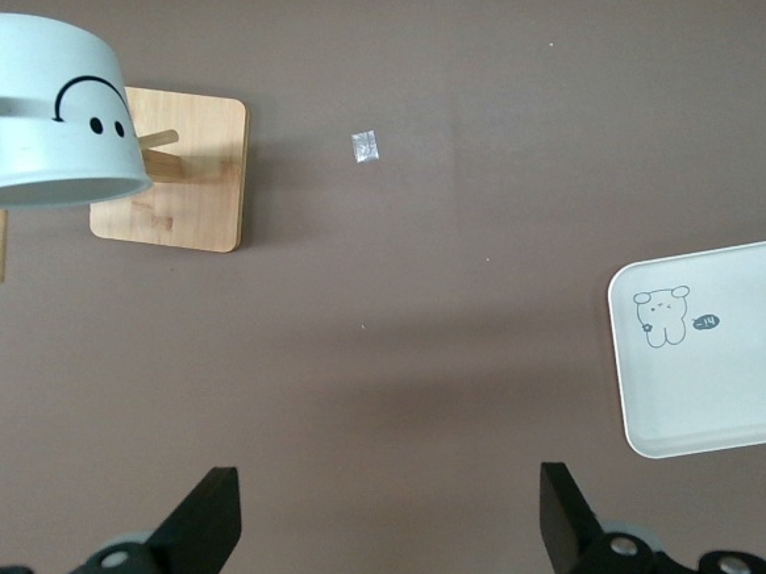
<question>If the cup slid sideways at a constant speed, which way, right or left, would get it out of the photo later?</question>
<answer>Right</answer>
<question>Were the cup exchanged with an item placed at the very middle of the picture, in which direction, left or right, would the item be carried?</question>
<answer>Left</answer>
